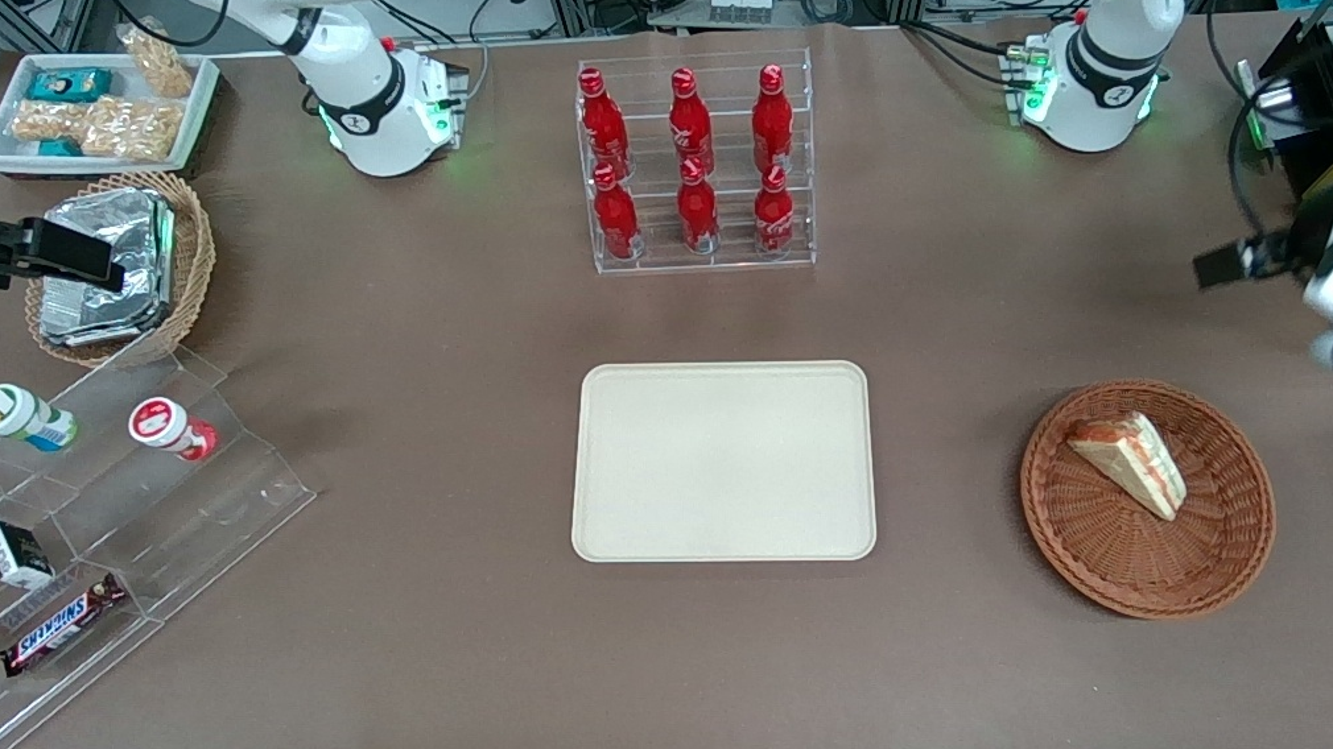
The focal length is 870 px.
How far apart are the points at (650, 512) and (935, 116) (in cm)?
72.9
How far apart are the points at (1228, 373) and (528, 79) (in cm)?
109.7
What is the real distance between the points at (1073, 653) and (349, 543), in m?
0.888
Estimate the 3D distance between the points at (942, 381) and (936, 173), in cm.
32.6
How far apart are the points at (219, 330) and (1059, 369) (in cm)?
115.2
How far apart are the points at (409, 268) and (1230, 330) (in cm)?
112.8
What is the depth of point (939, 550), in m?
1.059
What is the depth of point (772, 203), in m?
1.096
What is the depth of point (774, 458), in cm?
111.0
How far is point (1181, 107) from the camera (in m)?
1.282
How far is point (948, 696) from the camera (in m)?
0.993
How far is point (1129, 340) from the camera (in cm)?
115.0
